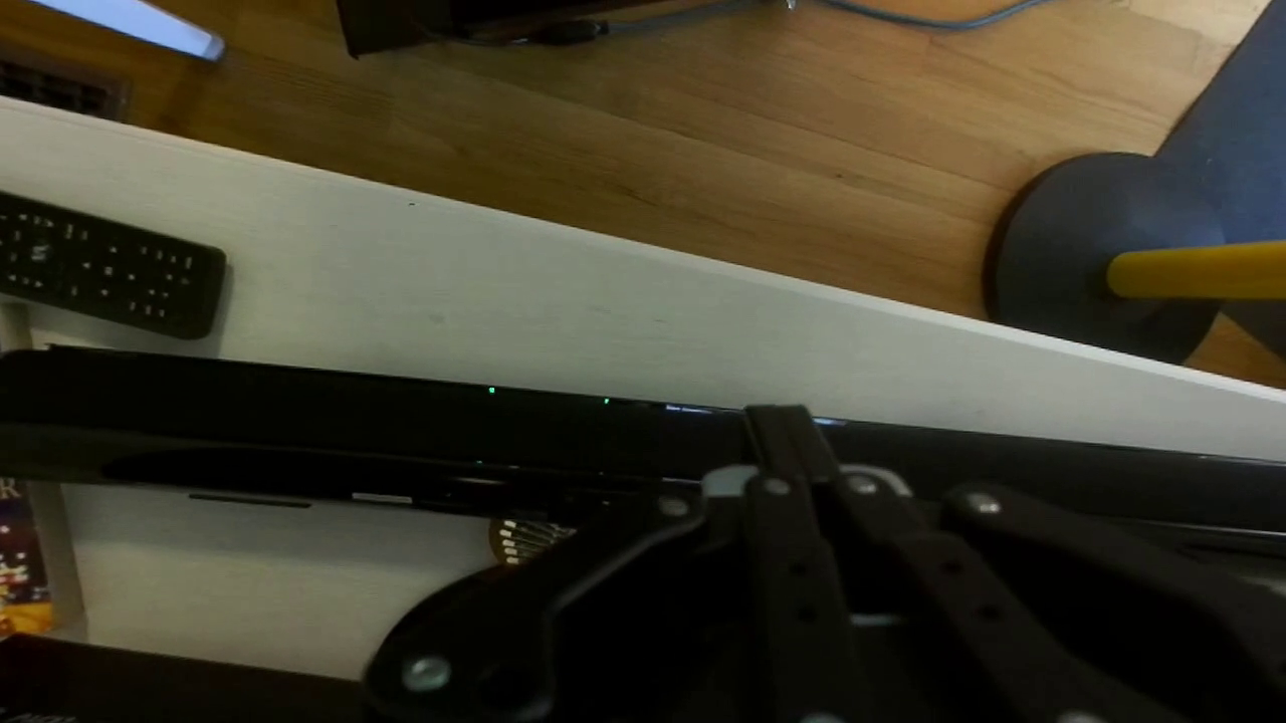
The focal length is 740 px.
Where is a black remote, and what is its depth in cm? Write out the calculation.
Location: (110, 266)
Opposite edges: (92, 316), (117, 221)
Size in the image = √((117 − 92)² + (316 − 221)²) = 98 px
Actual size ≈ 5.5 cm
Depth = focal length × actual size ÷ size in the image = 740 × 5.5 ÷ 98 = 41.5 cm
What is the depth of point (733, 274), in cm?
44.8
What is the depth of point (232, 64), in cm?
102.4
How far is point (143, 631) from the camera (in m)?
0.466
